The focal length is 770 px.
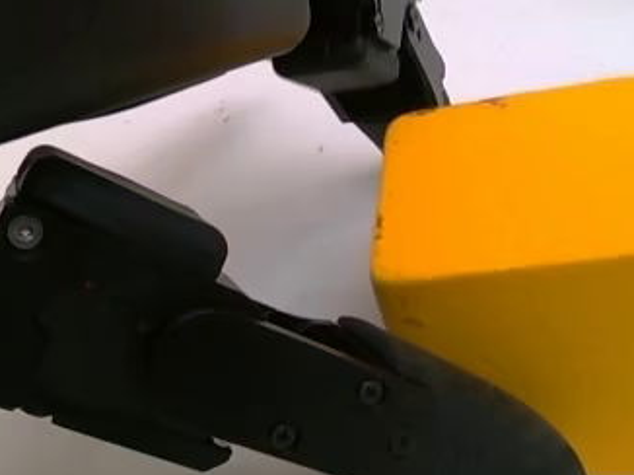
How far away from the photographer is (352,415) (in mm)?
91

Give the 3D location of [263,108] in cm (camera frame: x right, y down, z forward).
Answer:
(-1.9, -4.5, 26.2)

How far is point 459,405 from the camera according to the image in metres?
0.10

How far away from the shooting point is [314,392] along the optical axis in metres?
0.09

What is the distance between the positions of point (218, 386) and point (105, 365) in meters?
0.01

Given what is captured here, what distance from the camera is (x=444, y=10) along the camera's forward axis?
0.27 meters

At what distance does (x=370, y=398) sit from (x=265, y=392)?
1.3 cm

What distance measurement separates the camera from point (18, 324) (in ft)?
0.25

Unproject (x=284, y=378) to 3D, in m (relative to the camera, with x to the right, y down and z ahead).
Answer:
(-0.004, 0.016, 0.088)

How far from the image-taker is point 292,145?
242 mm

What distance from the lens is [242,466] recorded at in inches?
6.33

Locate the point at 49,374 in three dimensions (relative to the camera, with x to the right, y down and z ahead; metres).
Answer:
(-0.029, 0.015, 0.080)

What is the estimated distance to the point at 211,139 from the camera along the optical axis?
25.8 centimetres

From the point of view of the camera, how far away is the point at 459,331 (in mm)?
110

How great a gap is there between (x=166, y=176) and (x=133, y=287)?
17.2 cm

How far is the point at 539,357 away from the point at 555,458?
16 mm
